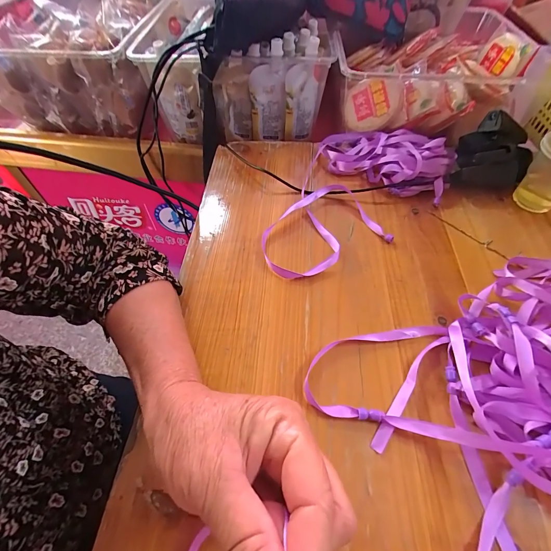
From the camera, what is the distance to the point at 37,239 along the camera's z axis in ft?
0.753

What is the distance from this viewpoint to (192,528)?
0.205 m

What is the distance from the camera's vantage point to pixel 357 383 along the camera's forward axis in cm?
26.0

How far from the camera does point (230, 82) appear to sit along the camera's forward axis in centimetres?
45.0

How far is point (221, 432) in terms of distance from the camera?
140 mm

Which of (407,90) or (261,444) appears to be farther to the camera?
(407,90)

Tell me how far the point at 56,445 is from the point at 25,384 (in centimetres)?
7.6

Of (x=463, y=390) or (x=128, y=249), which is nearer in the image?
(x=463, y=390)

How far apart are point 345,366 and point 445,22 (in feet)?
2.718

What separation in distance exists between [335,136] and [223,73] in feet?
0.644

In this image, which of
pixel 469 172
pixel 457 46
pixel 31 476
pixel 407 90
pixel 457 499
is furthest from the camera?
pixel 457 46

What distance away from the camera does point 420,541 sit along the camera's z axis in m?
0.200

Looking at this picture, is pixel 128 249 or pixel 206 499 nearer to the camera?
pixel 206 499

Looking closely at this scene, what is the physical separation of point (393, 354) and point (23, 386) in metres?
0.332

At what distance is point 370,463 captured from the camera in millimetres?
225

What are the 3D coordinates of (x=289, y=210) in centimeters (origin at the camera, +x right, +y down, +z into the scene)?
(1.7, -7.9, 36.9)

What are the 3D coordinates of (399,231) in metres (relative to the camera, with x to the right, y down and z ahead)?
(0.154, -0.055, 0.372)

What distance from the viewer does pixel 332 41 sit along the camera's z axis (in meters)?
0.450

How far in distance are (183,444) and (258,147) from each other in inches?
16.70

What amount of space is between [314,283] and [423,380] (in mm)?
132

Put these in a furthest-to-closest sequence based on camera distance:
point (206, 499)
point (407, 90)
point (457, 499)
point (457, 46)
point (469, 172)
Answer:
point (457, 46) → point (407, 90) → point (469, 172) → point (457, 499) → point (206, 499)

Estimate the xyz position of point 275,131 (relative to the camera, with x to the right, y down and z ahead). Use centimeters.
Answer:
(0.0, -24.5, 51.2)

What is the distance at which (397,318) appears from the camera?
291 mm
